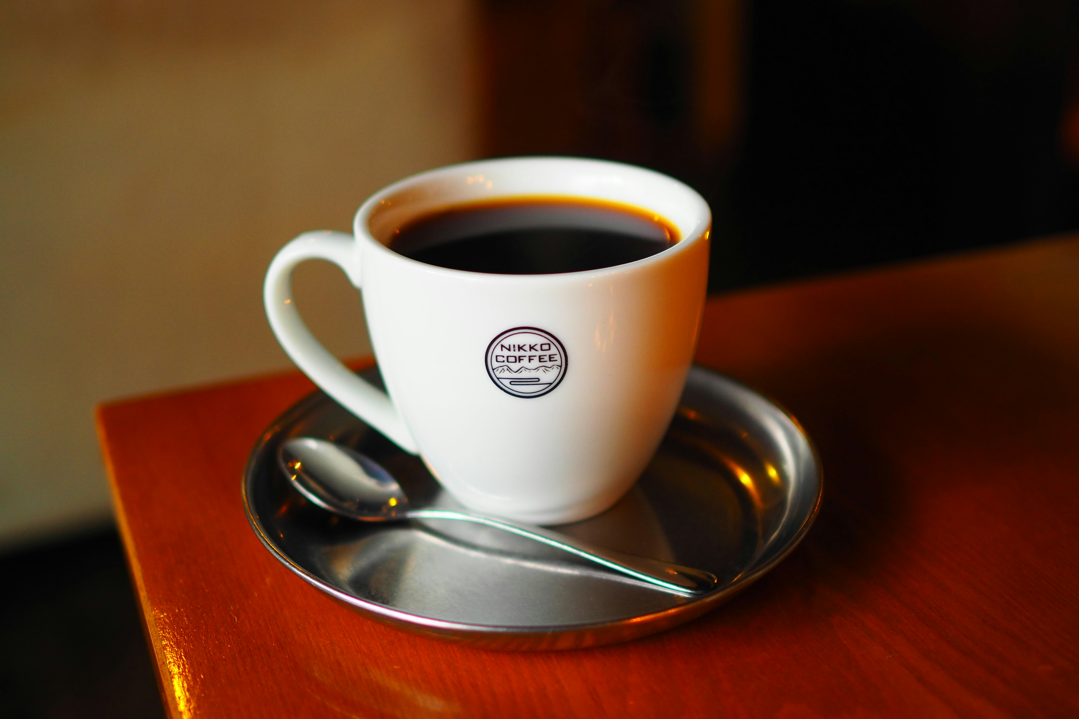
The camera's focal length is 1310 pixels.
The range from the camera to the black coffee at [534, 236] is 33.5cm.
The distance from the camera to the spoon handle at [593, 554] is 29.7cm.
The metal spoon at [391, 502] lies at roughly 32.7cm from the camera.
